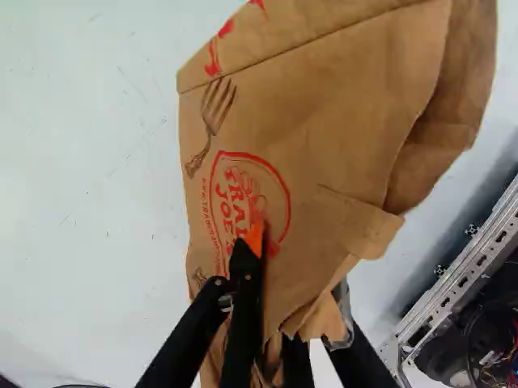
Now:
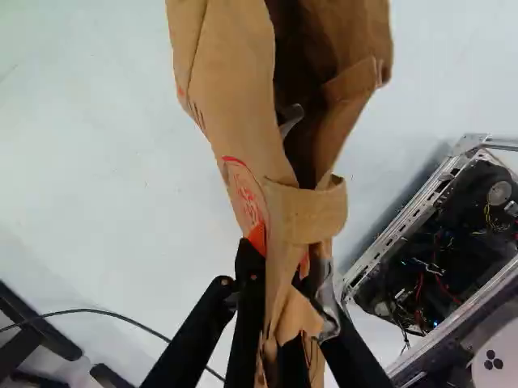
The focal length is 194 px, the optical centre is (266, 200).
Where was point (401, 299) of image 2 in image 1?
[489, 364]
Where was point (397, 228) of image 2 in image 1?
[474, 261]
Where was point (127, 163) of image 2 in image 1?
[77, 210]
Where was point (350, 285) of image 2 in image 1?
[409, 344]
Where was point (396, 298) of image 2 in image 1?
[481, 364]
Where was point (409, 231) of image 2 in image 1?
[494, 265]
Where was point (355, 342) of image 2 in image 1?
on the gripper
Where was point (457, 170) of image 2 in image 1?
out of view
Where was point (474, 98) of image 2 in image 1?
out of view
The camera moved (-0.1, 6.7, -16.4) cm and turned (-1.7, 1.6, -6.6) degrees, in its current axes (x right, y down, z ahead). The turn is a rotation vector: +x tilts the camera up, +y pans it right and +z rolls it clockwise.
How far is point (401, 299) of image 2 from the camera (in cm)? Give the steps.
Same point in image 1: (489, 364)
Lens distortion: too large to triangulate
Estimated depth: about 49.4 cm
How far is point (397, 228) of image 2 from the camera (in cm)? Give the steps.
Same point in image 1: (474, 261)
Lens distortion: too large to triangulate
Estimated depth: about 51.7 cm
